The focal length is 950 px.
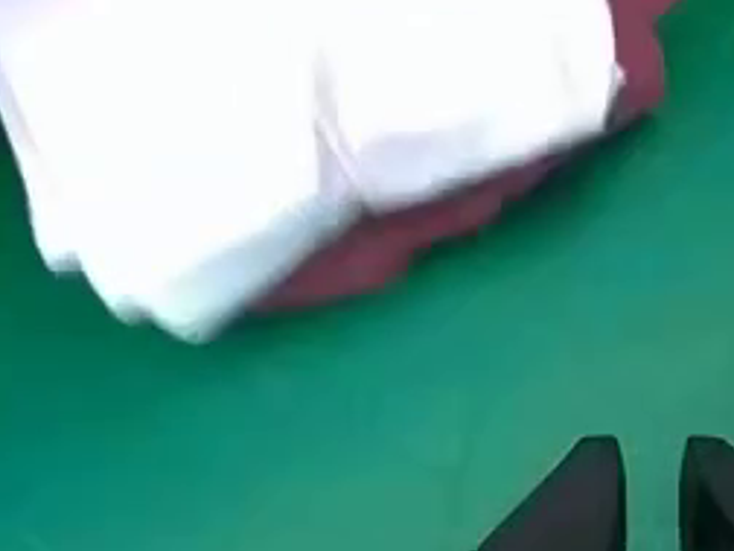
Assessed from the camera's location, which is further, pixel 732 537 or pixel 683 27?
pixel 683 27

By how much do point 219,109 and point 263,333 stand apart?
5.5cm

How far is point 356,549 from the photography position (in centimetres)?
20.6

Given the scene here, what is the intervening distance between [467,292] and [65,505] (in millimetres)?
102

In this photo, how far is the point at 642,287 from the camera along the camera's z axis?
21.9cm

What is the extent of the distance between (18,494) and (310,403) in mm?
67

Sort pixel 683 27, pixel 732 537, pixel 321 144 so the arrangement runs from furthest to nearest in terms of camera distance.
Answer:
pixel 683 27
pixel 321 144
pixel 732 537

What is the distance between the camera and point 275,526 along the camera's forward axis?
0.212 m

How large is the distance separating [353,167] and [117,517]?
0.308ft

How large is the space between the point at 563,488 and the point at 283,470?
137 millimetres

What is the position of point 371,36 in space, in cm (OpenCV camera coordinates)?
(0.2, -5.0, 20.5)

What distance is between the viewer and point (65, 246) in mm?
210

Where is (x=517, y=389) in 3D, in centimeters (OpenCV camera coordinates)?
(3.5, 2.6, 21.5)

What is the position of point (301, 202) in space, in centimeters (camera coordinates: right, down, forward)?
(-1.2, -1.5, 19.9)

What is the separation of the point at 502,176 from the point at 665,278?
0.047 meters

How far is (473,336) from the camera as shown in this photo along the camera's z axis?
8.72 inches

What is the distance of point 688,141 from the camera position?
0.233m

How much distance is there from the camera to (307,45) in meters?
0.206

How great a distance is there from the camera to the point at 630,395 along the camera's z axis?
20.9 centimetres

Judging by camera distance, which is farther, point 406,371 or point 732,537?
point 406,371

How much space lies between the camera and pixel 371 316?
0.228 meters

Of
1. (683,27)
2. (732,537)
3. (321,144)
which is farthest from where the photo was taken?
(683,27)
